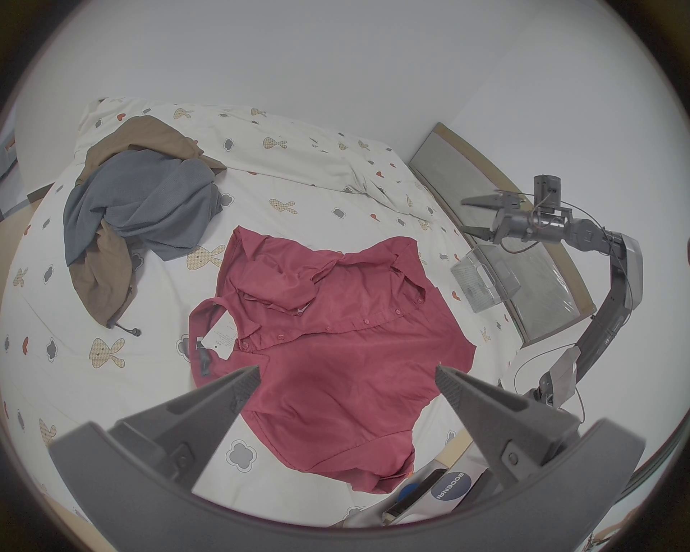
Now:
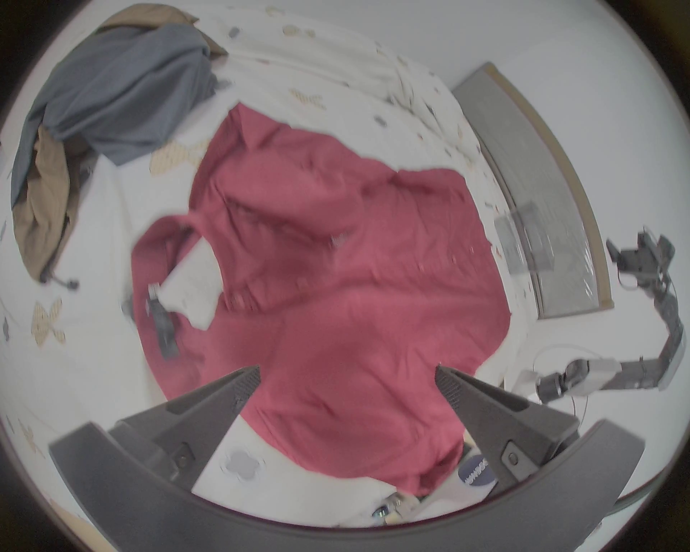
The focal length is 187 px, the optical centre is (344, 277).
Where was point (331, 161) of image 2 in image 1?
[296, 262]
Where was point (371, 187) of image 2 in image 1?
[322, 273]
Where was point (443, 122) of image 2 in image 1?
[394, 197]
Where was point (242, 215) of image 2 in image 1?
[246, 298]
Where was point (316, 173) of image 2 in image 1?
[285, 273]
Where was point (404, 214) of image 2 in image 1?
[351, 286]
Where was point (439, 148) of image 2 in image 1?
[392, 221]
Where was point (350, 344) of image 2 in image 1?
[311, 372]
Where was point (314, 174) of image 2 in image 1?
[284, 274]
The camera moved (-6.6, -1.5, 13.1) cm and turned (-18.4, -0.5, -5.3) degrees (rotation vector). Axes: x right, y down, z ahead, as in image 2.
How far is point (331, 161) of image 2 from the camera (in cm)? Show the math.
Match in image 1: (296, 262)
Lens distortion: too large to triangulate
Depth by eye ≈ 19.0 cm
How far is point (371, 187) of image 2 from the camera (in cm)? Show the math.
Match in image 1: (322, 273)
Lens distortion: small
With the camera's turn undone = (322, 273) rotated by (18.4, 0.5, 5.3) degrees = (326, 208)
Disparity in x = 326 - 371 = -45 px
Pixels from centre = 326 - 344 = -18 px
Depth = (focal length · move right - pixels from centre · move ahead) / disparity = (187 · (-6.6) - (-18) · 13.1) / (-45) = (-1234.2 - (-235.8)) / (-45) = -998.4 / (-45) = 22.2 cm
